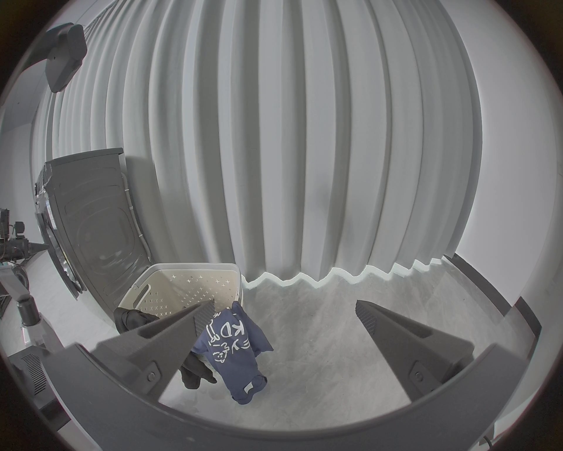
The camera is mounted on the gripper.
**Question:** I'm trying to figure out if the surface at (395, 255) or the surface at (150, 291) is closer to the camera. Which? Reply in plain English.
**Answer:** The surface at (150, 291) is closer to the camera.

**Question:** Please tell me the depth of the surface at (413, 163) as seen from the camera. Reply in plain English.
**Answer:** Estimated at 22.6 in.

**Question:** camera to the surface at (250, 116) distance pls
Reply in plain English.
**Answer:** Roughly 21.9 in from the viewpoint.

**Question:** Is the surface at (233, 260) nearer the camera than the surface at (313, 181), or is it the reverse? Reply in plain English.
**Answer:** The surface at (313, 181) is closest.

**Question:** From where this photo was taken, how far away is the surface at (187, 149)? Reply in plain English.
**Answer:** About 24.0 in.

